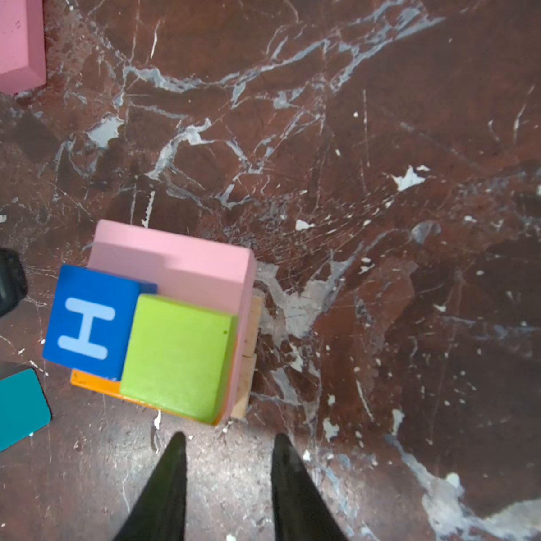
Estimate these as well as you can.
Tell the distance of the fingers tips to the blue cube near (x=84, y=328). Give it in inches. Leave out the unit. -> 2.2
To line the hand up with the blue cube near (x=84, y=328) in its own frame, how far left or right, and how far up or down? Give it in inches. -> left by 1.7, then up by 1.1
